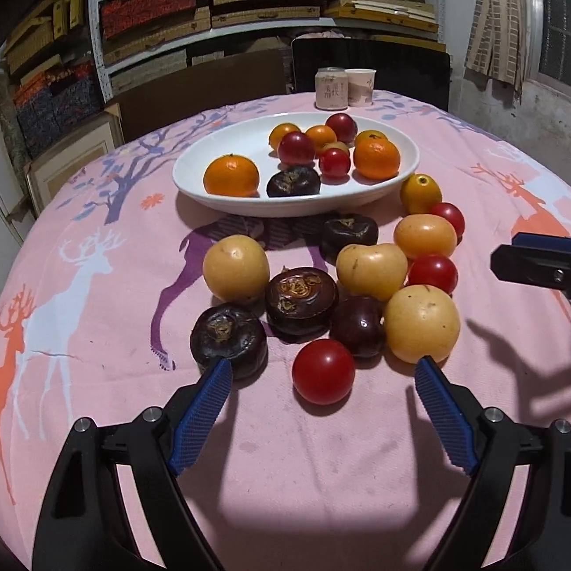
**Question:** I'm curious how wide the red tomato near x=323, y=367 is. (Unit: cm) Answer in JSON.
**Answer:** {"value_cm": 2.8}

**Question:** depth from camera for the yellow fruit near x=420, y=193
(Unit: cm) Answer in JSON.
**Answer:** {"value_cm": 19.7}

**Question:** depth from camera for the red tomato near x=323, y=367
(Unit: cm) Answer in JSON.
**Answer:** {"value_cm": 11.2}

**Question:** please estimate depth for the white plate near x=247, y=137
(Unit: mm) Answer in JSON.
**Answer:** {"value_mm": 312}

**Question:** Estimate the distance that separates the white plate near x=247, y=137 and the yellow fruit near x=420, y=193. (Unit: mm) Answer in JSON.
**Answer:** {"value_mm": 248}

